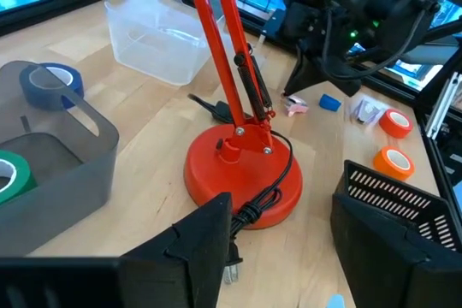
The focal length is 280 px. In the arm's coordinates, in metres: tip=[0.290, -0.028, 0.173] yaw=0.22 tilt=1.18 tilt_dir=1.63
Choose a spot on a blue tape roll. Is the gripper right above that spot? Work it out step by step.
Blue tape roll: pixel (41, 86)
Where the gripper would land: below the image
Offset right in the image: about -0.181 m
Offset up in the image: about 0.165 m
Image right, in the arm's axes = (cos(yaw), sin(yaw)) = (cos(0.22), sin(0.22)) = (0.976, 0.218)
Image up, in the arm's axes = (-sin(yaw), cos(yaw)) = (-0.218, 0.976)
Move = offset right * image right + offset up * image up = -0.181 * (0.976, 0.218) + 0.165 * (-0.218, 0.976) = (-0.213, 0.122) m
Target = tip + move = (0.290, -0.028) + (-0.213, 0.122) = (0.077, 0.094) m
Length of the move = sqrt((-0.213)^2 + 0.122^2) = 0.245 m
Lined up (within 0.02 m)? 0.245 >= 0.02, so no
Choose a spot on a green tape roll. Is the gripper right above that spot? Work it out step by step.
Green tape roll: pixel (3, 163)
Where the gripper would land: below the image
Offset right in the image: about -0.185 m
Offset up in the image: about 0.102 m
Image right, in the arm's axes = (cos(yaw), sin(yaw)) = (cos(0.22), sin(0.22)) = (0.976, 0.218)
Image up, in the arm's axes = (-sin(yaw), cos(yaw)) = (-0.218, 0.976)
Move = offset right * image right + offset up * image up = -0.185 * (0.976, 0.218) + 0.102 * (-0.218, 0.976) = (-0.203, 0.059) m
Target = tip + move = (0.290, -0.028) + (-0.203, 0.059) = (0.087, 0.031) m
Length of the move = sqrt((-0.203)^2 + 0.059^2) = 0.211 m
Lined up (within 0.02 m)? 0.211 >= 0.02, so no
